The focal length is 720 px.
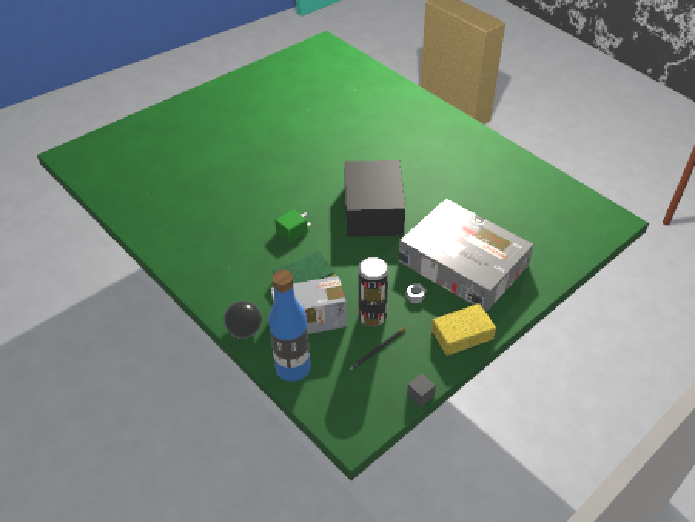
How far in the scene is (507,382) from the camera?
2203mm

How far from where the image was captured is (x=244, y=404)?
85.47 inches

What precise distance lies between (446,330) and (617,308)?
136.1 cm

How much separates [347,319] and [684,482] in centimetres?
124.6

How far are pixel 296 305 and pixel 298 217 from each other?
0.369 meters

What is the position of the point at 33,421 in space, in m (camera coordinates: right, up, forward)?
(-0.905, -0.464, 2.148)

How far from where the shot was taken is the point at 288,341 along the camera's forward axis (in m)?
1.160

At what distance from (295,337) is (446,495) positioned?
39.90 inches

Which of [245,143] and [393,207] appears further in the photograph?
[245,143]

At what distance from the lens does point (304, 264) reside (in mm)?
1391

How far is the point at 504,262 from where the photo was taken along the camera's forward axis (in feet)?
4.409

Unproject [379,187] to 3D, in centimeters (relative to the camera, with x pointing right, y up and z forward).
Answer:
(6.7, 15.1, 147.8)

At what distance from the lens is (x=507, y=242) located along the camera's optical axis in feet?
4.529

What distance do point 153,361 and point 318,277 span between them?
1107 millimetres

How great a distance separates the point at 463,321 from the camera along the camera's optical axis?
1.274 m

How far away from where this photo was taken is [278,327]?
1141mm

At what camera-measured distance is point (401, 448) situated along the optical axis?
6.742ft

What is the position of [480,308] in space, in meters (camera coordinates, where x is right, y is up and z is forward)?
(0.240, -0.086, 1.293)

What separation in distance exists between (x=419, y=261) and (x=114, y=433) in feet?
3.914
